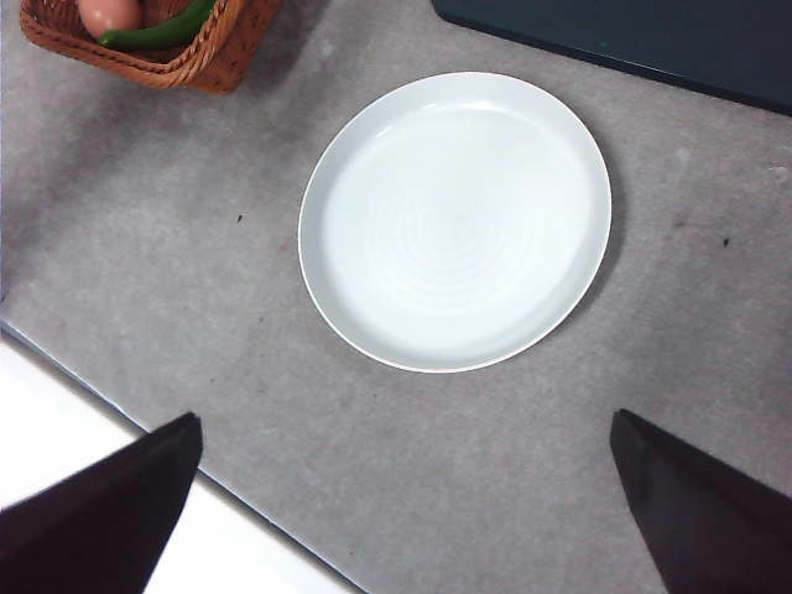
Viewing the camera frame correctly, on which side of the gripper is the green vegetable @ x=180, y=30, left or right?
left
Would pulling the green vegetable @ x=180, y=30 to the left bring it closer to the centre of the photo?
no
